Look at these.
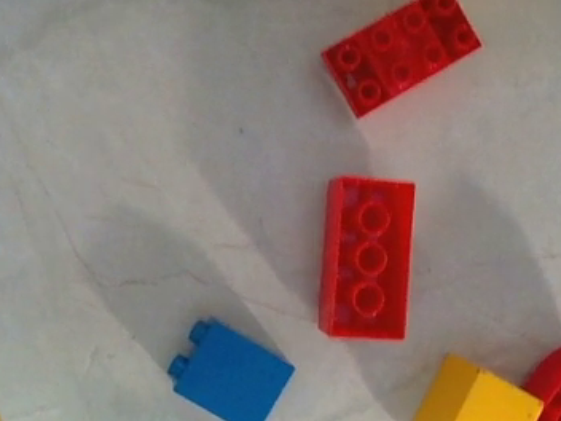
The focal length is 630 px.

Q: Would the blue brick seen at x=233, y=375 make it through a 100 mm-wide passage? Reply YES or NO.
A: YES
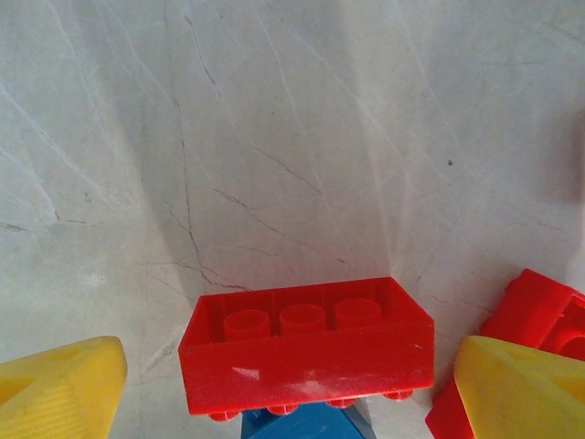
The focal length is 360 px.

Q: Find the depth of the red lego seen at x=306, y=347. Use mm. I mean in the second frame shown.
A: 88 mm
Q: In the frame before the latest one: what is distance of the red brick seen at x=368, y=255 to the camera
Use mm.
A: 253 mm
